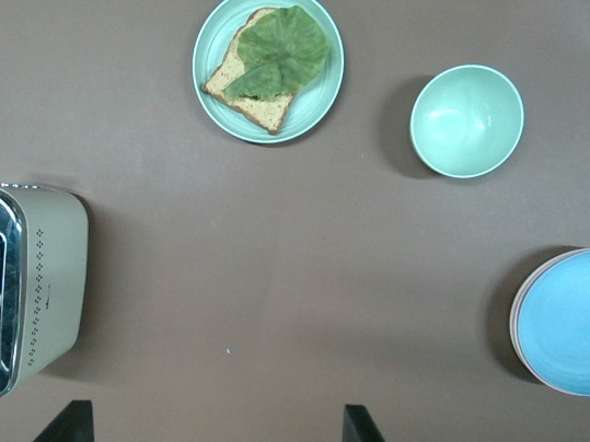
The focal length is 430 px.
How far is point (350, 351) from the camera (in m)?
0.623
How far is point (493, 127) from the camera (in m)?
0.543
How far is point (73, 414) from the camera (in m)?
0.137
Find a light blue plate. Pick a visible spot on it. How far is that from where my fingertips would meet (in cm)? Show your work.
Where the fingertips would meet: at (218, 427), depth: about 16.4 cm
Light blue plate: at (315, 97), depth: about 56.6 cm
Ahead = object depth - fingertip depth = 56.6 - 16.4 = 40.2 cm
Right of the fingertips: about 10.5 cm
Down from the fingertips: about -28.9 cm
Straight-line distance = sqrt(ahead^2 + right^2 + down^2) = sqrt(40.2^2 + 10.5^2 + (-28.9)^2) = 50.6 cm
